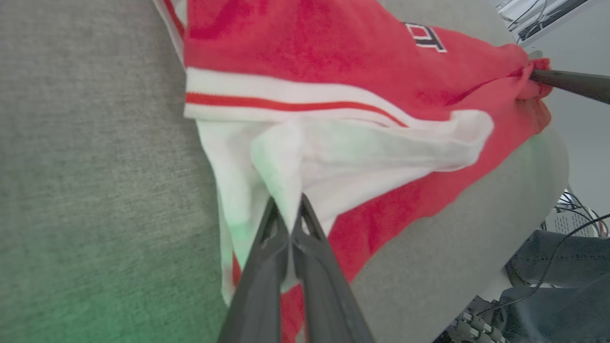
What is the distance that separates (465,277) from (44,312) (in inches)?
8.58

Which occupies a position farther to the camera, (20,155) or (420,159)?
(420,159)

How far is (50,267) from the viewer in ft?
0.278

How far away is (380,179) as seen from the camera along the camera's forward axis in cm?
16.3

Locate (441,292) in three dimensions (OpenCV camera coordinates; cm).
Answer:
(8.3, 7.3, 17.4)

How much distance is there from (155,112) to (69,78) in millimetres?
34

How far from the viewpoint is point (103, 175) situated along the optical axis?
0.098m

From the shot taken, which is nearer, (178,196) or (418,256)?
(178,196)

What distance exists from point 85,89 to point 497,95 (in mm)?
312

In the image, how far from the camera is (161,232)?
10.3cm

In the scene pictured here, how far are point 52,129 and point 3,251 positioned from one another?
0.142ft

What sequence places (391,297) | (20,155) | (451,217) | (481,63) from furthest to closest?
(481,63) > (451,217) > (391,297) > (20,155)

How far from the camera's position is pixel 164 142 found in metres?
0.111

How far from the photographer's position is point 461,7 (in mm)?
305

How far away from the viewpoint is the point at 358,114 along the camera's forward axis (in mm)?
163

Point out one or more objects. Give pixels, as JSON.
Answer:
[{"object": "sleeve cloth", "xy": [335, 156]}]

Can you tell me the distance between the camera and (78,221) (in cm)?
9.1

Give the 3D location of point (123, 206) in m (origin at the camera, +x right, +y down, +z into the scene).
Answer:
(-0.067, 0.013, 0.099)
